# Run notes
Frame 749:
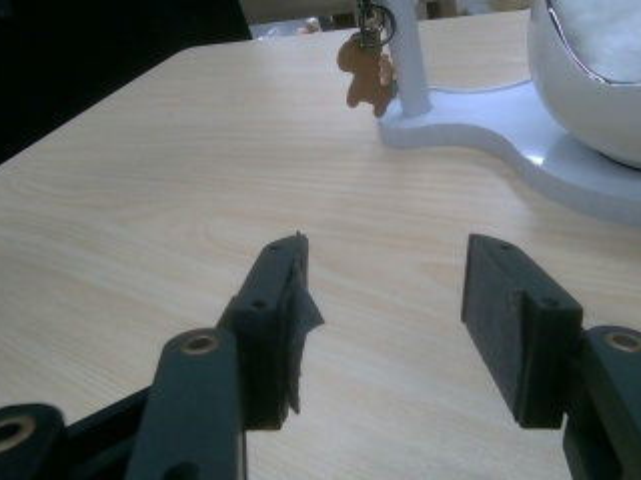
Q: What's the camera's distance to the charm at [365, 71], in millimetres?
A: 272
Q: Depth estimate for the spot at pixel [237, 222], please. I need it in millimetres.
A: 284
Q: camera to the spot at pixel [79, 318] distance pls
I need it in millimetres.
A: 261
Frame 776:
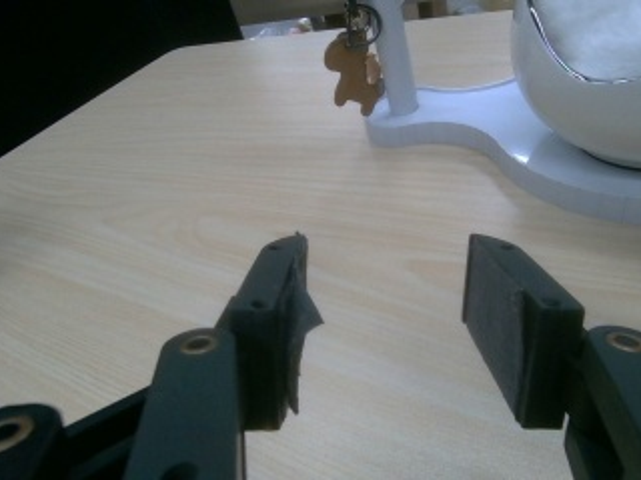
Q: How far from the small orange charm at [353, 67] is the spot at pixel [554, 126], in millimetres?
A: 131
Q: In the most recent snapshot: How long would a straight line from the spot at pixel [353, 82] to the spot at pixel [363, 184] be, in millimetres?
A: 68
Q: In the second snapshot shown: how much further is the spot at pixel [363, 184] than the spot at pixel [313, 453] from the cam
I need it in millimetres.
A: 112
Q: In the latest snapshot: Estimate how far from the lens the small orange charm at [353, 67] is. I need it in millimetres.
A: 273
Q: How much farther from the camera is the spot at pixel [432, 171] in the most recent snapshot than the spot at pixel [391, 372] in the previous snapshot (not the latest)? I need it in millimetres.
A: 88
